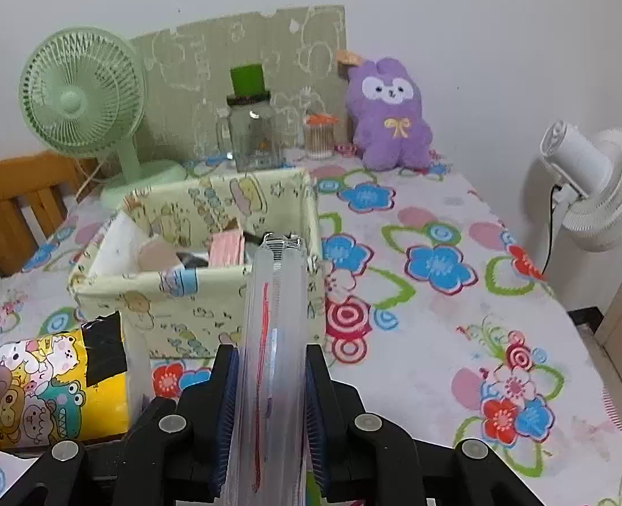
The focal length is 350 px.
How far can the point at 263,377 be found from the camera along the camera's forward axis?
0.094m

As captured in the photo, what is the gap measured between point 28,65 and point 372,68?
572 millimetres

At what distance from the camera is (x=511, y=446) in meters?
0.194

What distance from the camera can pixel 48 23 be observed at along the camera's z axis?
1.499ft

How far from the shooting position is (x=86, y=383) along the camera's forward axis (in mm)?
100

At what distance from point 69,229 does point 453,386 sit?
0.597m

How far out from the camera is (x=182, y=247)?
37.4 centimetres

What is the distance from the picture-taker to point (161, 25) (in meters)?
0.519

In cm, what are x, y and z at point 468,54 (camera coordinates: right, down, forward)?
(33.1, -40.0, 58.1)

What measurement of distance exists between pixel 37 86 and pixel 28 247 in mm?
588

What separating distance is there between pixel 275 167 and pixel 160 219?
26.6 cm

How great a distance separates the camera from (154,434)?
6.6 centimetres

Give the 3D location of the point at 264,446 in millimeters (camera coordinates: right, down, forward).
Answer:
(-12, 54, 87)

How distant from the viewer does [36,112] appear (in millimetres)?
384

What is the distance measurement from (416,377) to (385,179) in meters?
0.354

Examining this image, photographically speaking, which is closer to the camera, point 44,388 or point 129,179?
point 44,388

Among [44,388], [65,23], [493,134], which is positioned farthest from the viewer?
[493,134]

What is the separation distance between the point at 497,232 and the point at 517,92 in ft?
1.484

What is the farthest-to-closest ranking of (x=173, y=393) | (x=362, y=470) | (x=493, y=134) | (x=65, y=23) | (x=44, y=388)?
(x=493, y=134)
(x=65, y=23)
(x=173, y=393)
(x=44, y=388)
(x=362, y=470)

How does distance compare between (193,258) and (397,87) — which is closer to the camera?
(193,258)

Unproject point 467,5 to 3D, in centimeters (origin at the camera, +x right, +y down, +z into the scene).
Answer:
(32.7, -48.7, 51.9)

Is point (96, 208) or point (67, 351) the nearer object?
point (67, 351)

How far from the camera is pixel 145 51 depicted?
0.543 metres
